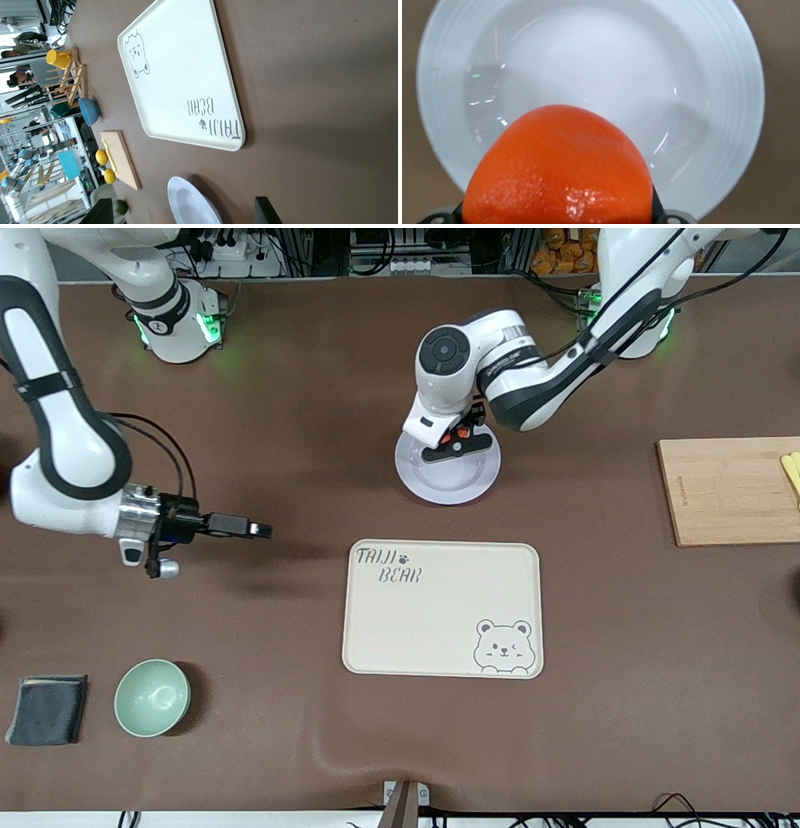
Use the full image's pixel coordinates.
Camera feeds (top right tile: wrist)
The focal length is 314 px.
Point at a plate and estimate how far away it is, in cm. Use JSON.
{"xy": [714, 37], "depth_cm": 17.7}
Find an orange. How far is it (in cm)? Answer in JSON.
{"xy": [559, 191], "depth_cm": 10.4}
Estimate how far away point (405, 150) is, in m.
0.267
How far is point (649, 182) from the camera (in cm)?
12.3
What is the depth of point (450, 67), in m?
0.203
